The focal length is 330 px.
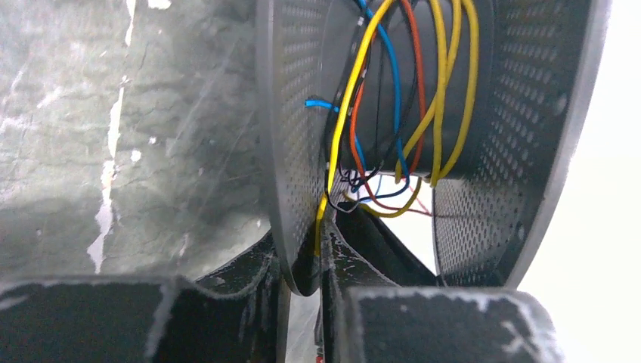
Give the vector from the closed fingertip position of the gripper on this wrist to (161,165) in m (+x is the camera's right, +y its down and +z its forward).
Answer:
(-0.061, -0.025, -0.012)

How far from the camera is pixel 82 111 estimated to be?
111 mm

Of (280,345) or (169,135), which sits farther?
(169,135)

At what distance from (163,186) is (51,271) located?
48 millimetres

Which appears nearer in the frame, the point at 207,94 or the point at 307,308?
the point at 207,94

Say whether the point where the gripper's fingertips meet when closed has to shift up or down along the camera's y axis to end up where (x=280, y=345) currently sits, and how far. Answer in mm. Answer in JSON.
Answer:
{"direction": "down", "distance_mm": 31}

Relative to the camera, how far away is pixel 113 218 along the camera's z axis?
125mm

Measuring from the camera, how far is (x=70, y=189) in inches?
4.39

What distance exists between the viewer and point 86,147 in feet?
0.37

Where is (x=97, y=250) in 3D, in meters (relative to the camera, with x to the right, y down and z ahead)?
(-0.084, 0.025, 0.122)

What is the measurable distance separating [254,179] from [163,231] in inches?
2.21

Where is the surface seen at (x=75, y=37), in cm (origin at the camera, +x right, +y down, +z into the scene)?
(-8.0, -4.8, 10.6)

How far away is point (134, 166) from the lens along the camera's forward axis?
0.13 m

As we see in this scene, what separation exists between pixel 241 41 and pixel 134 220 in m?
0.10

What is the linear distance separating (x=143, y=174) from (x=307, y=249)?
0.239 ft

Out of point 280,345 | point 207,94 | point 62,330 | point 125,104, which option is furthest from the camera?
point 207,94

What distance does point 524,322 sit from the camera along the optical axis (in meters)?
0.03

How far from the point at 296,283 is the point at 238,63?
0.11 meters

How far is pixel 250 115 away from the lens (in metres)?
0.17

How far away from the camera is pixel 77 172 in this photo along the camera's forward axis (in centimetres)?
11.2

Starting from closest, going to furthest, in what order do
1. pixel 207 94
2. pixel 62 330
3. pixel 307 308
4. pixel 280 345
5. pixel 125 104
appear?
pixel 62 330
pixel 280 345
pixel 125 104
pixel 207 94
pixel 307 308

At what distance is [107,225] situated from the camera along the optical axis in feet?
0.41

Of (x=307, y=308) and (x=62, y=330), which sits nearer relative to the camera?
(x=62, y=330)

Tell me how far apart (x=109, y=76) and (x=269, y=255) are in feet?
0.29

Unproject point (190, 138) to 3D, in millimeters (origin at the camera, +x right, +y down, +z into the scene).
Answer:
(-58, -20, 146)

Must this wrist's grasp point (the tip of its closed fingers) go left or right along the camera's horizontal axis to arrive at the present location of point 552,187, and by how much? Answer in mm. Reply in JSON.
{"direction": "right", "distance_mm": 69}

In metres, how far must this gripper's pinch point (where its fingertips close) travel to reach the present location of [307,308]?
0.13
